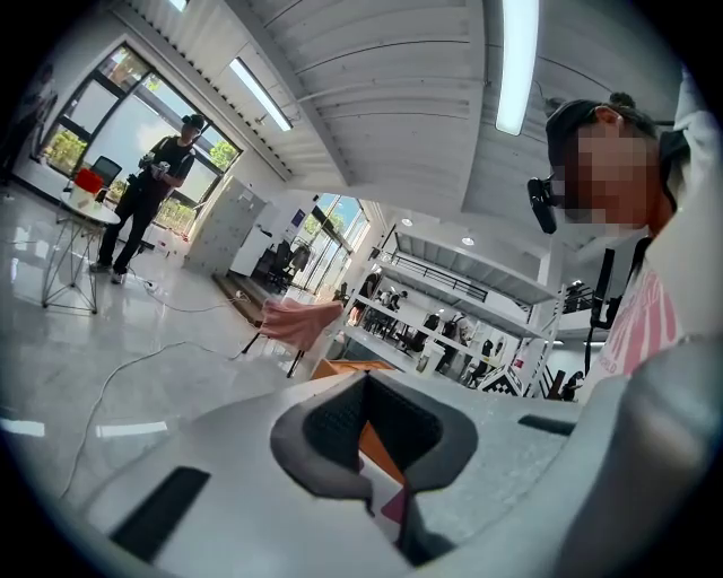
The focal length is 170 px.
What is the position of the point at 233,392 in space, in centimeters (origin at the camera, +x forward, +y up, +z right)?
(94.2, -76.3, -94.2)

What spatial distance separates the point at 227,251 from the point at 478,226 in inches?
175.79

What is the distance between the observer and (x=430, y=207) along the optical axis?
2.383 meters

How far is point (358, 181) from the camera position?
9.485 feet

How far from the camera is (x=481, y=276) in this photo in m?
1.784

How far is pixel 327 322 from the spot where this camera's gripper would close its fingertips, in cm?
166.5

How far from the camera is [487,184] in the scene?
65.38 inches

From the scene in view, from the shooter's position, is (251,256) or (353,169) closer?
(353,169)

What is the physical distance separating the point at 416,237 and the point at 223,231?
11.254ft

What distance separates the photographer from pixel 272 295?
3.480m

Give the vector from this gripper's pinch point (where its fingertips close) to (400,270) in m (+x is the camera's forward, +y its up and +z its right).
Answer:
(1.617, 0.229, 0.374)

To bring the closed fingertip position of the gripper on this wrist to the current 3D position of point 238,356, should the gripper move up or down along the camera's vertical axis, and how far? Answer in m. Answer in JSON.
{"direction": "down", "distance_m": 0.609}

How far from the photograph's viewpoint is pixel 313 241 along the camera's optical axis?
5.620m

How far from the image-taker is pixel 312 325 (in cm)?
156.3

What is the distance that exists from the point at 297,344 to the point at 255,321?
104.5 cm

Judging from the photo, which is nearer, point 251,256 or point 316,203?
point 251,256

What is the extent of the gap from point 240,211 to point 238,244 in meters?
0.676

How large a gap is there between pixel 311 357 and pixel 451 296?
1.816 metres

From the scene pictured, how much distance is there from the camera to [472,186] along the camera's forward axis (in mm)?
1834

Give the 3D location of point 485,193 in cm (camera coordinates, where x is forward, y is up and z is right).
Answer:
(180.7, 124.5, 161.1)

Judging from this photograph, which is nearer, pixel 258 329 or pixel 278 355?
pixel 278 355

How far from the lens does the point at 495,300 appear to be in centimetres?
566.2

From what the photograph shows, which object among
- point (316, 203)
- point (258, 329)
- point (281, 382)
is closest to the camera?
point (281, 382)

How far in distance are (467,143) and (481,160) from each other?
40.4 centimetres

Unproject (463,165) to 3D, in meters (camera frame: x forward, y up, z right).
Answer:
(1.452, 1.321, 1.083)

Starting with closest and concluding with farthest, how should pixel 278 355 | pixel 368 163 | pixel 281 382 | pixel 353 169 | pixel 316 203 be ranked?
pixel 281 382 → pixel 278 355 → pixel 368 163 → pixel 353 169 → pixel 316 203

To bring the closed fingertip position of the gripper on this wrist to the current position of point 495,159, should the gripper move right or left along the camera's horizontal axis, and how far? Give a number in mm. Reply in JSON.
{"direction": "right", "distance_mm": 1421}
